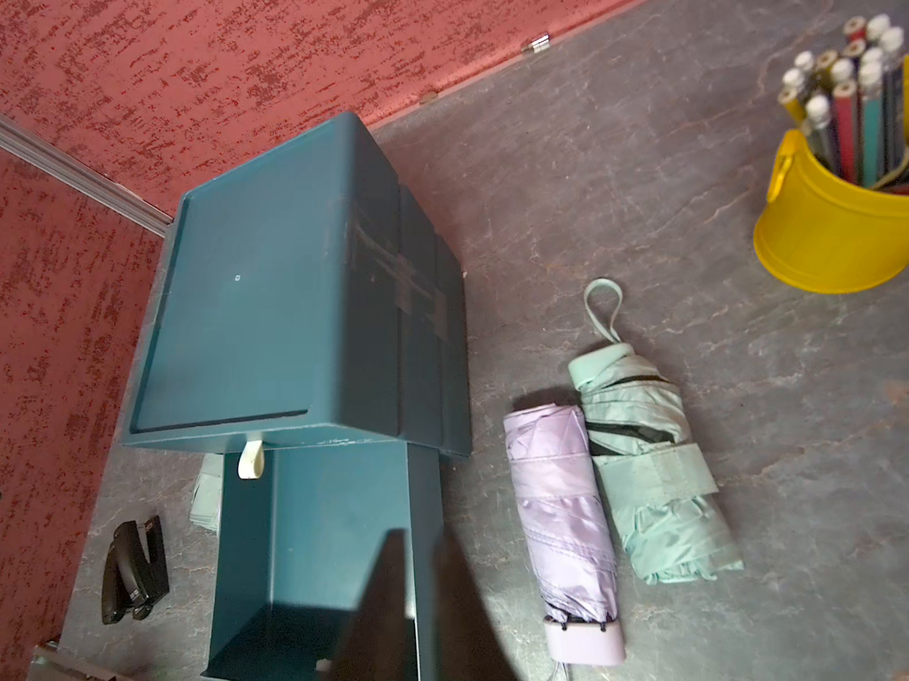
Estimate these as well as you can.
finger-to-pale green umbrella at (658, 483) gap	245 mm.
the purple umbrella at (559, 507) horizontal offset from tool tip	107 mm right.
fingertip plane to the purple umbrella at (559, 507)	140 mm.
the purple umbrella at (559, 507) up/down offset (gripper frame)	148 mm down.
